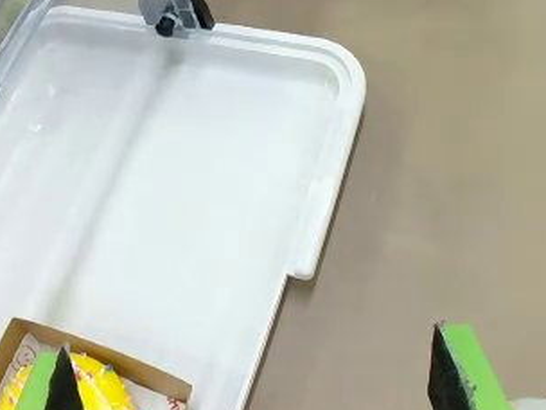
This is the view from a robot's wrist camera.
- The spot at [97, 177] — depth?
1. 0.84 m 2. 0.46 m 3. 0.26 m
- 2.
- Find the depth of the spot at [421, 240].
1. 0.69 m 2. 1.12 m 3. 0.42 m
- 3.
- Please tell me the depth of the spot at [202, 227] as seen from the camera.
1. 1.68 m 2. 0.22 m 3. 0.86 m 4. 0.44 m
- 4.
- Depth reading at the spot at [279, 401]?
1. 0.39 m 2. 0.72 m
- 1.
- Tell me the distance between the camera and the spot at [169, 146].
1. 0.15 m 2. 0.27 m 3. 0.82 m 4. 0.47 m
- 4.
- Determine the distance from the spot at [202, 227] to the spot at [281, 36].
1. 0.09 m 2. 0.05 m 3. 0.16 m
- 3.
- Tell me how far into the scene the spot at [338, 6] sits, measured from the camera.
1. 0.12 m 2. 0.25 m 3. 0.06 m 4. 0.52 m
- 4.
- how about the spot at [281, 36], is it farther than 0.3 m from the camera
1. No 2. Yes
- 2.
